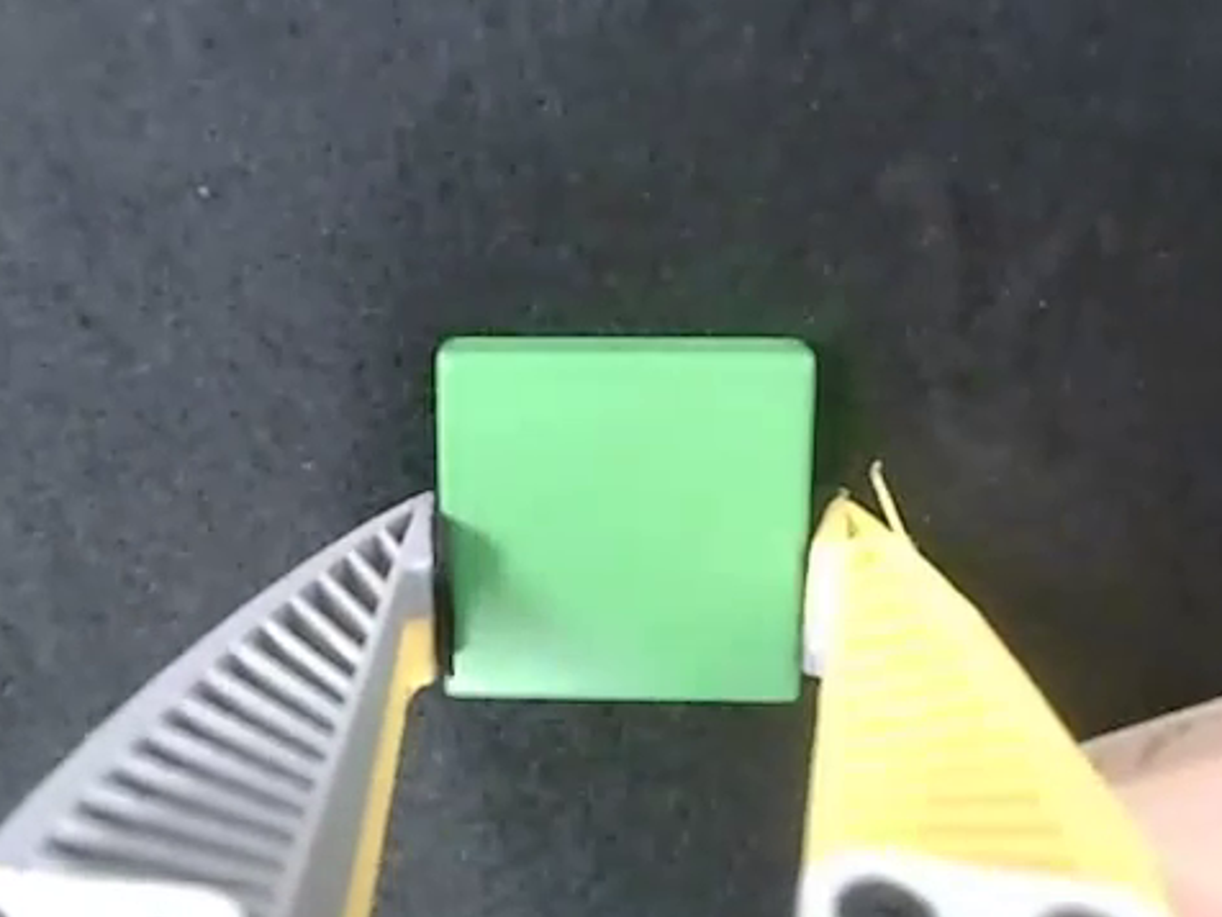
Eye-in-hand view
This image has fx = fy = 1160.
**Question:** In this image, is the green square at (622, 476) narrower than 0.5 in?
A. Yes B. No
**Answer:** B. No

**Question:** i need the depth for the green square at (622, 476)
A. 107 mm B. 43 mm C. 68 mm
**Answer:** A. 107 mm

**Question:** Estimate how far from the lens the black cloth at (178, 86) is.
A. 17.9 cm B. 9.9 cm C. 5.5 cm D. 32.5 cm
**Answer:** B. 9.9 cm

